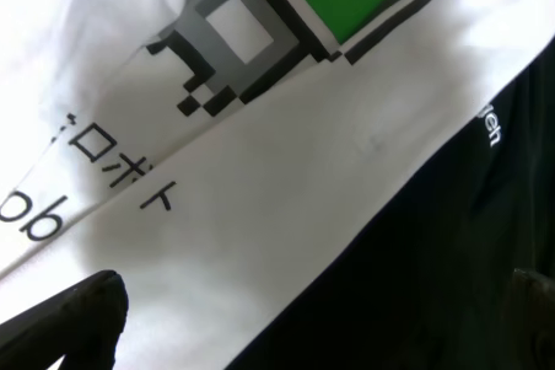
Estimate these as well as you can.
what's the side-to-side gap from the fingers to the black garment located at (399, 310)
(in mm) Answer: 36 to the right
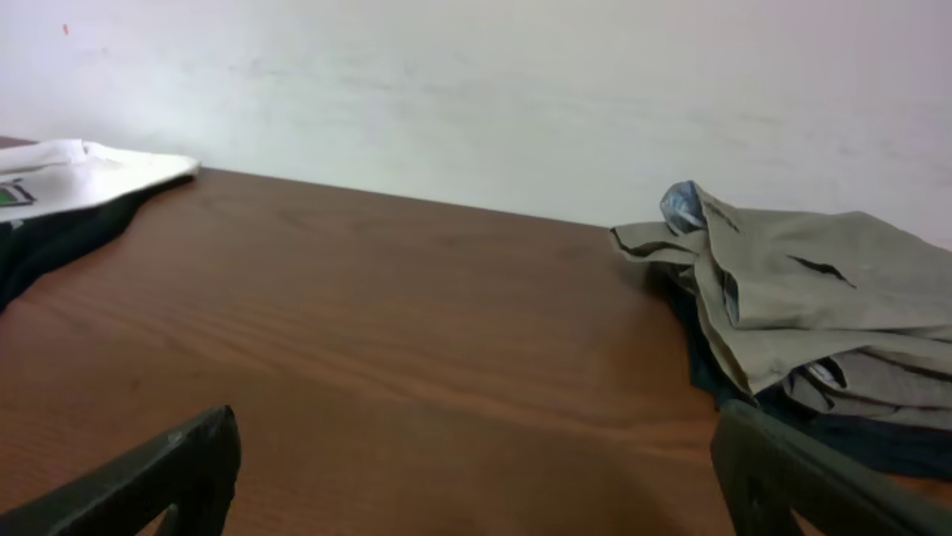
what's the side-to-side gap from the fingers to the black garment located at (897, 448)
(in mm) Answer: 269 to the right
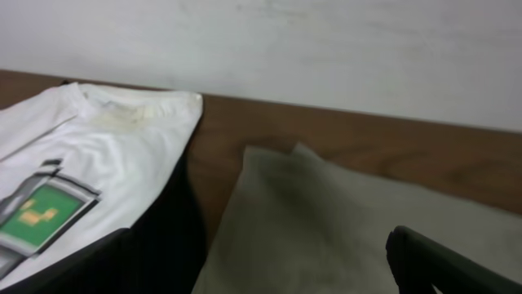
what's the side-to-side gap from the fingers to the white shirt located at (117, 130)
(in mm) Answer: 187 to the left
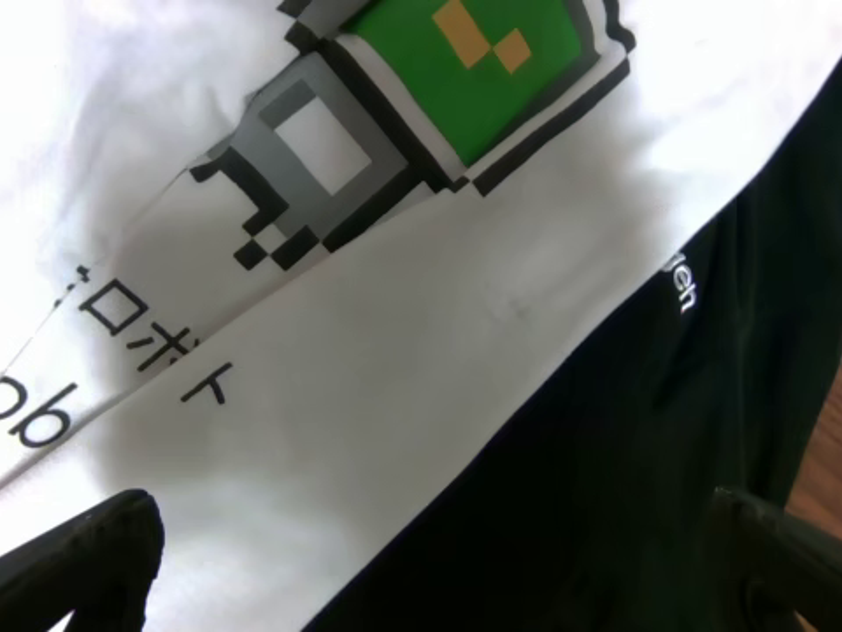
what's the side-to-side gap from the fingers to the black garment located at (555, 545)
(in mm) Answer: 37 to the right
